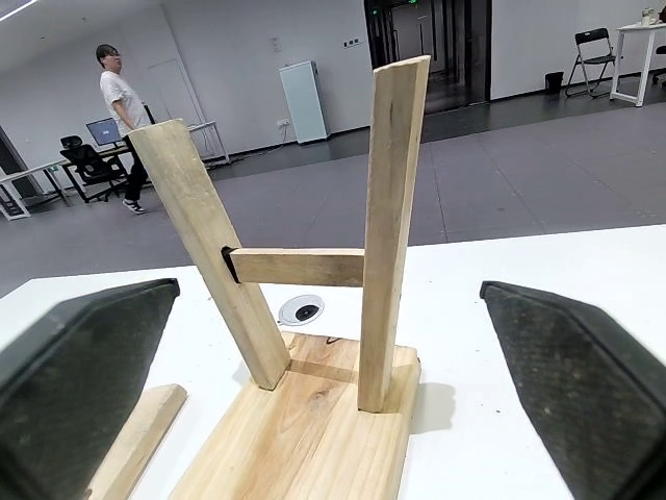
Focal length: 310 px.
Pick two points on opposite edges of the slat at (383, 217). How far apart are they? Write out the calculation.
Physical span ≈ 21.0 cm
Edge pixels: (362, 408), (402, 62)
Span in the image = √((402 - 362)² + (408 - 62)²) = 348 px
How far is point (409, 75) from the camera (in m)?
0.13
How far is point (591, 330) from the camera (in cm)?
6.3
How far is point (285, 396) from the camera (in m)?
0.26
